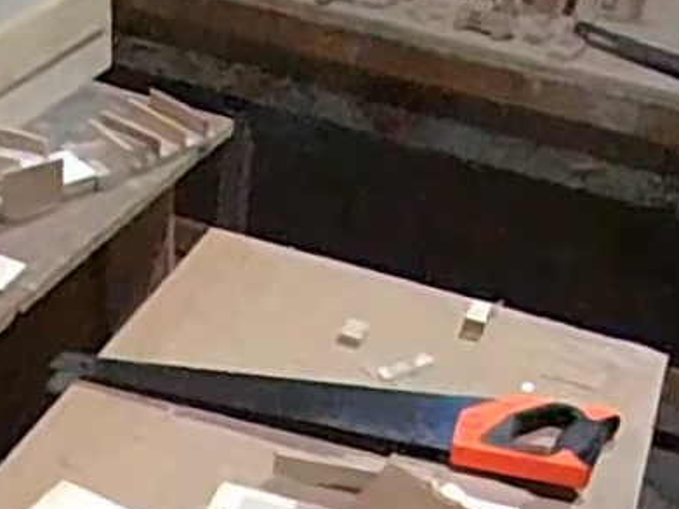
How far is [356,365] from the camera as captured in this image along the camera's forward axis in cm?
116.1

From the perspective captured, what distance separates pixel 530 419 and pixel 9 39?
0.831 m

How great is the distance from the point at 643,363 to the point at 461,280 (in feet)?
3.618

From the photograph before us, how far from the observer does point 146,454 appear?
104.6cm

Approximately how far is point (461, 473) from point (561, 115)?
1007mm

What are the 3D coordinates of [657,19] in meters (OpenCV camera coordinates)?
(0.562, -0.415, 2.089)

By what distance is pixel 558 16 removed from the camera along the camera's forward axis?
204.8cm

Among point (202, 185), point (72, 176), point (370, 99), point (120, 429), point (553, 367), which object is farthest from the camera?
point (202, 185)

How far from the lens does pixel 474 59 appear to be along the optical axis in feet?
6.595

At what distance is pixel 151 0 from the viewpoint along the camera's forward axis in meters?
2.076

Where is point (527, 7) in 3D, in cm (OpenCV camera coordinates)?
(33.7, -44.4, 212.7)

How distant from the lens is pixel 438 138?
2.032 m

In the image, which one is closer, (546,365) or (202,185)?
(546,365)

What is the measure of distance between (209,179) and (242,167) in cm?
8.0

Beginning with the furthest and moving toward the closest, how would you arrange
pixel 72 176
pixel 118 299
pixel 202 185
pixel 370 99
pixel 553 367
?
1. pixel 202 185
2. pixel 370 99
3. pixel 118 299
4. pixel 72 176
5. pixel 553 367

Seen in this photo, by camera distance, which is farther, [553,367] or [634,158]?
[634,158]

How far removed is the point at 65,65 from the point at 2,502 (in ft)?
2.485

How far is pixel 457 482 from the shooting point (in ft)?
3.362

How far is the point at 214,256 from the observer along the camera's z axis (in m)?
1.297

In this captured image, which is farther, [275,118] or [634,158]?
[275,118]

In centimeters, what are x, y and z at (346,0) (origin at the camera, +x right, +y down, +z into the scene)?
(1.3, -46.0, 214.7)

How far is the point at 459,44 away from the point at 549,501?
116.7 cm

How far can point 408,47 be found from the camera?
2.020 m
